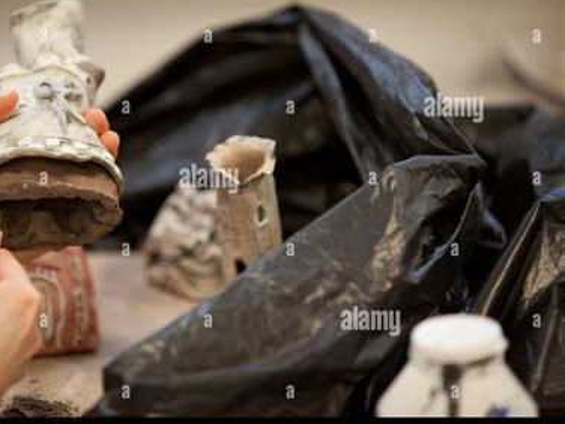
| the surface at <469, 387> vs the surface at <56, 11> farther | the surface at <56, 11> |
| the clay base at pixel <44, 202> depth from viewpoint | 1.45 m |
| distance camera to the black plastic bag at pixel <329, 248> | 1.34 m |
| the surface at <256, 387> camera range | 1.28 m |
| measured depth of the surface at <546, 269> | 1.39 m |
